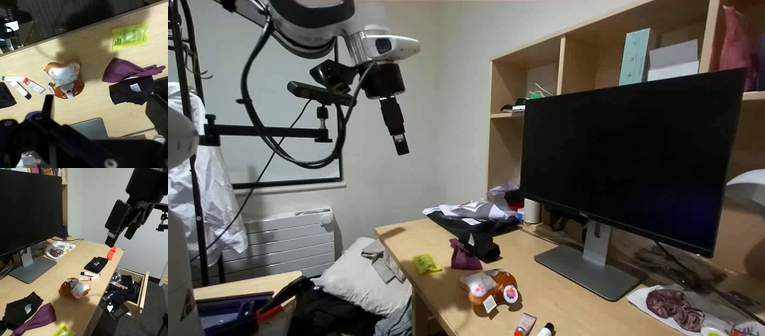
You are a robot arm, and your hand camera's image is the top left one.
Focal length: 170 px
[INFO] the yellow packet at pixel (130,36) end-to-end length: 9.0 cm
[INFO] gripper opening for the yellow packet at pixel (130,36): 5.4 cm
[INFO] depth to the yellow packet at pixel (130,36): 46.3 cm
